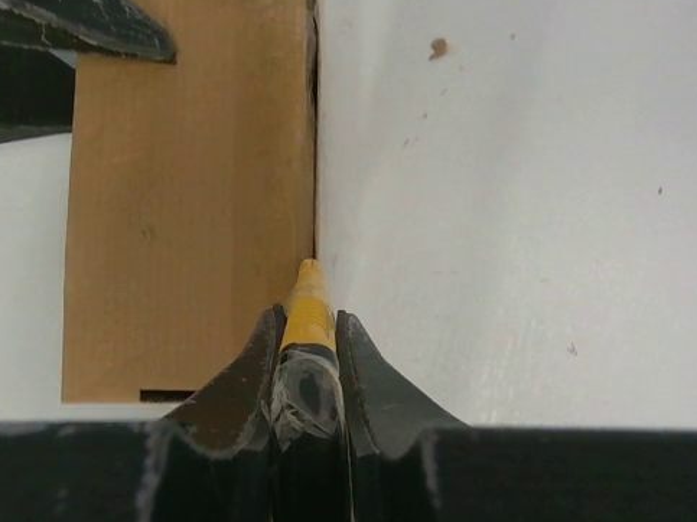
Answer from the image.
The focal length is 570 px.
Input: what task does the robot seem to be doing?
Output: Probably cutting open a cardboard box
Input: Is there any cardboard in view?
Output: Yes, there's a brown cardboard piece on the left.
Input: Estimate the camera's range to the yellow-and-black utility knife at 309,292. Answer in cm. Reply in plain English.
Output: The distance from the camera to the yellow-and-black utility knife at 309,292 is 14.2 cm.
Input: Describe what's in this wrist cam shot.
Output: Dark gripper jaws hold a yellow-tipped tool with clear tape around it at the edge of a brown cardboard box on a white surface, with another dark gripper at the upper left.
